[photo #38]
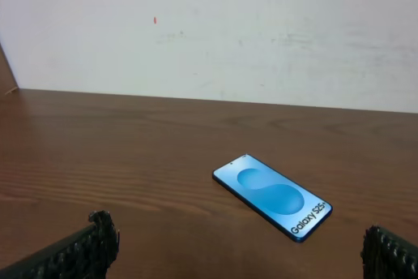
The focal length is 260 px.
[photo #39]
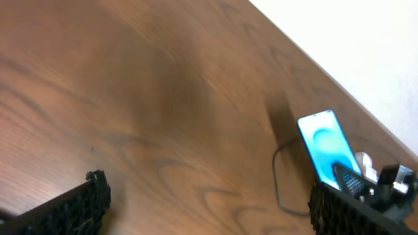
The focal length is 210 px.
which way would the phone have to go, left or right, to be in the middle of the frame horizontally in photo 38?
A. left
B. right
A

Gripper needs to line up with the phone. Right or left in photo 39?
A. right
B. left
A

